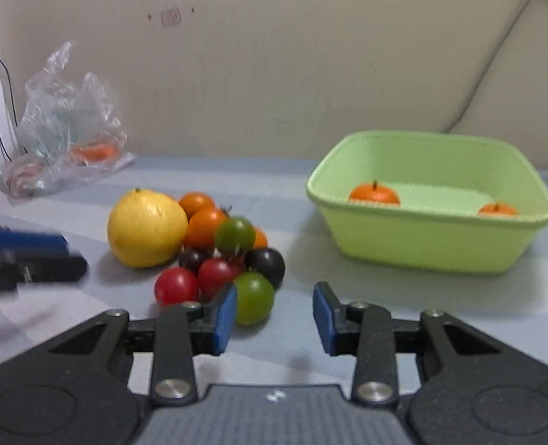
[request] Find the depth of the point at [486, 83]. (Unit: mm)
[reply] ~323 mm
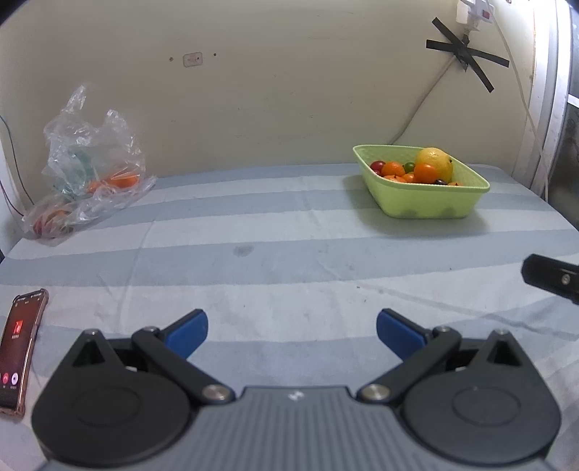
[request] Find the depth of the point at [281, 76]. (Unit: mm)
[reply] ~392 mm
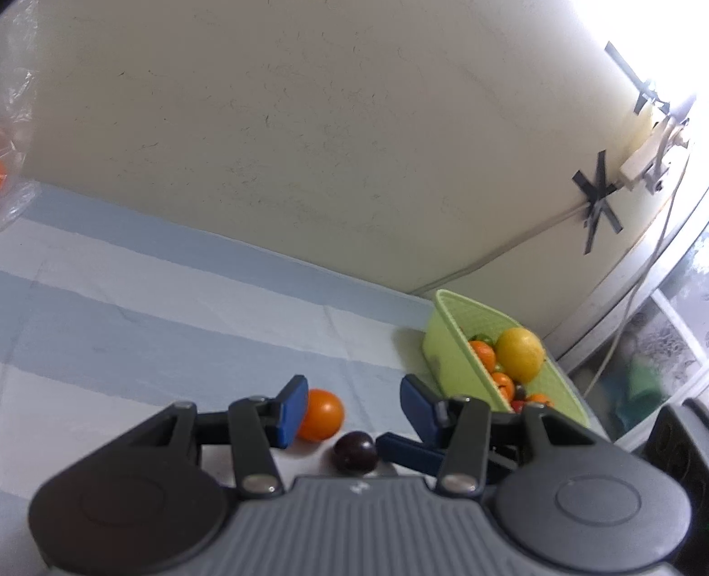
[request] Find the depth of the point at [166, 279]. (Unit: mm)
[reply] ~205 mm
